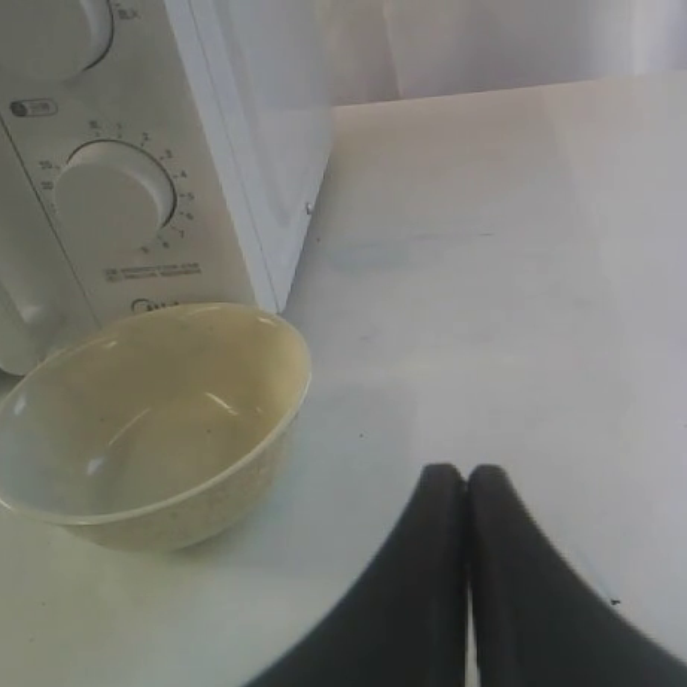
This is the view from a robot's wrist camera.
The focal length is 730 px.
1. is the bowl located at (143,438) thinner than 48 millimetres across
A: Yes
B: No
B
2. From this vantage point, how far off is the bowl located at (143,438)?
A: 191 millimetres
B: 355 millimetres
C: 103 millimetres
B
